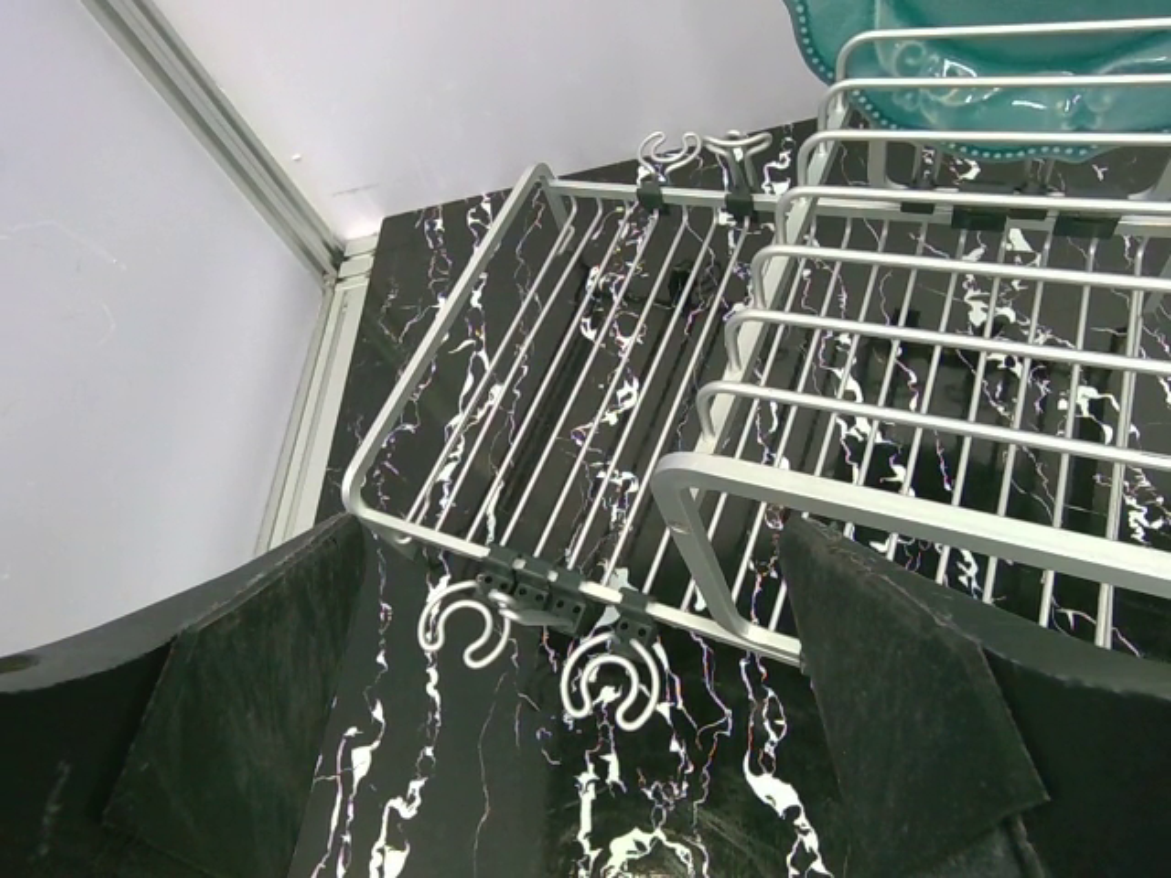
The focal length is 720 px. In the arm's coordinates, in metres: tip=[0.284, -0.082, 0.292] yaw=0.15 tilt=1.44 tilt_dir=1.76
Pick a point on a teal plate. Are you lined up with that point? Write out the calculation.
Teal plate: pixel (917, 59)
Where the gripper would land if it went straight down: (726, 758)
Offset right in the picture ≈ 0.125 m
Offset up in the picture ≈ 0.226 m
Picture right, in the arm's axes = (cos(yaw), sin(yaw)) = (cos(0.15), sin(0.15)) = (0.989, 0.149)
Picture up, in the arm's axes = (-sin(yaw), cos(yaw)) = (-0.149, 0.989)
Move = offset right × picture right + offset up × picture up = 0.125 × (0.989, 0.149) + 0.226 × (-0.149, 0.989) = (0.090, 0.242) m
New position = tip + move = (0.284, -0.082) + (0.090, 0.242) = (0.374, 0.160) m
Distance to move = √(0.090² + 0.242²) = 0.258 m
Lined up (within 0.02 m)? 0.258 ≥ 0.02, so no
